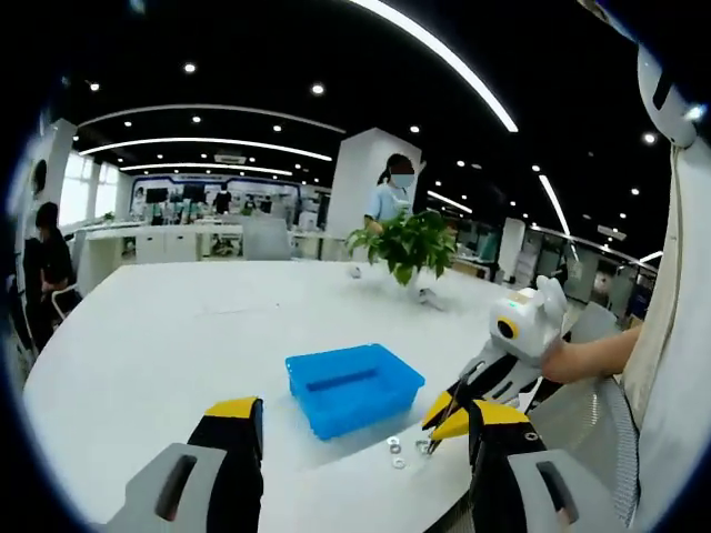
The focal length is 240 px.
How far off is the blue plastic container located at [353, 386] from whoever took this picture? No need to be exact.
35 centimetres

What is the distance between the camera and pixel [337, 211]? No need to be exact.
366 centimetres

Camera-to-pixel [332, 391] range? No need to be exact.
33 centimetres

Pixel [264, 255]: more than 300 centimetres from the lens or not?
no

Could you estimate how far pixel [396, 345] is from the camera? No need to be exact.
52 centimetres

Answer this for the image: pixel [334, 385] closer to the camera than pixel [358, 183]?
yes

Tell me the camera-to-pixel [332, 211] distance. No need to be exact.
377 centimetres

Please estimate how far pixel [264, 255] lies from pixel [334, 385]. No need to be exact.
155 centimetres

